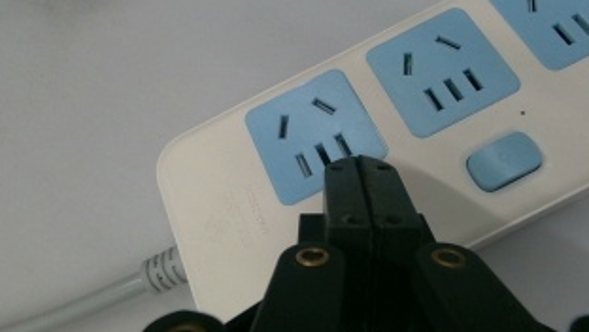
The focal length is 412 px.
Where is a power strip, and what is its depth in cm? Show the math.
Location: (445, 114)
Endpoints: (391, 28), (495, 236)
Size in pixels = √((495 - 391)² + (236 - 28)²) = 233 px
Actual size ≈ 6.9 cm
Distance from the camera = focal length × actual size / size in pixels = 412 × 6.9 / 233 = 12.2 cm
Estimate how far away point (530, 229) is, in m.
0.128
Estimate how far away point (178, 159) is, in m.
0.128
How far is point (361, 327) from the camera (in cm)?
7.6
